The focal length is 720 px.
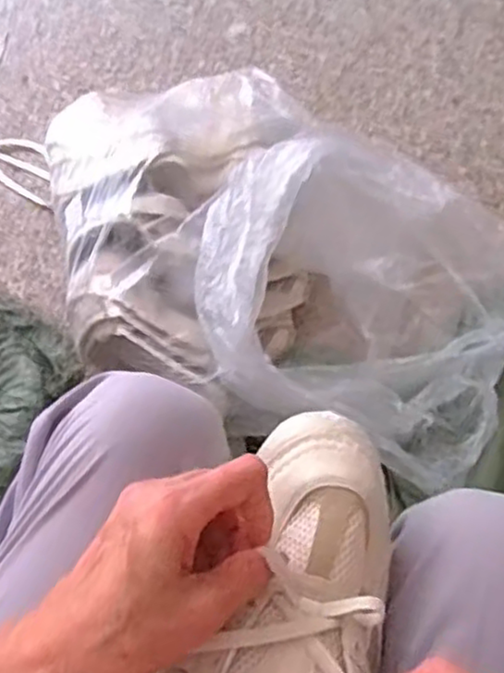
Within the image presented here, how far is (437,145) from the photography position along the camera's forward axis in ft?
3.590

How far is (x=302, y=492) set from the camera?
390 mm

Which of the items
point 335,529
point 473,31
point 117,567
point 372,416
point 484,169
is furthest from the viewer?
point 473,31

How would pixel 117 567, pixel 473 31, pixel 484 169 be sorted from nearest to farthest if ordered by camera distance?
pixel 117 567 < pixel 484 169 < pixel 473 31

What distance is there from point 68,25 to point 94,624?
3.570 ft

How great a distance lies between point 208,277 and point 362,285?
261 mm

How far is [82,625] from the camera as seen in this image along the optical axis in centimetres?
28.9

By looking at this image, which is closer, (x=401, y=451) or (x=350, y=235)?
(x=401, y=451)

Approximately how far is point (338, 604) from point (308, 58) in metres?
0.972

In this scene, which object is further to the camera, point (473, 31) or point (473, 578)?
point (473, 31)

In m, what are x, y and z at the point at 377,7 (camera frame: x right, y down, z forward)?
(0.204, -0.533, 1.204)

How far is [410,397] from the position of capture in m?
0.778

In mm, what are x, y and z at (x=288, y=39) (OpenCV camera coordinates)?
(58, -469, 1164)

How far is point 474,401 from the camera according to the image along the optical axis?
78.9 centimetres

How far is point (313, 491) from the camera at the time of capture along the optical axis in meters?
0.387

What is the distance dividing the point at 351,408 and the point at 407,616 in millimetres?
361

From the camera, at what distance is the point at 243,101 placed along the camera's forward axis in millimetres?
934

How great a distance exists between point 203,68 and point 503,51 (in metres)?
0.482

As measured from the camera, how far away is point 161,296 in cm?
79.5

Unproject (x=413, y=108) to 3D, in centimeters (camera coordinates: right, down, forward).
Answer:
(24.7, -34.6, 112.2)

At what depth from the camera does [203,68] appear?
1.131m

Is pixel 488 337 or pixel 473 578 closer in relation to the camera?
pixel 473 578

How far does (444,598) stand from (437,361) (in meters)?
0.433
